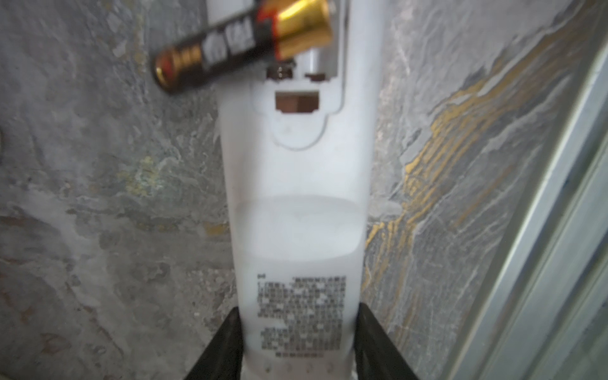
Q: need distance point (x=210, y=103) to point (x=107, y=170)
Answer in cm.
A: 4.9 centimetres
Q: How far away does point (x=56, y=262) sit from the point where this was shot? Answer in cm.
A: 9.5 centimetres
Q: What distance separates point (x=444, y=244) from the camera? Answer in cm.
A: 9.5 centimetres
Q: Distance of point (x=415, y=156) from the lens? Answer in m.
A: 0.083 metres
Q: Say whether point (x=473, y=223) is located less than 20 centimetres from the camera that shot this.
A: yes
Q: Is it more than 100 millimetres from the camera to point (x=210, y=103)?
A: no
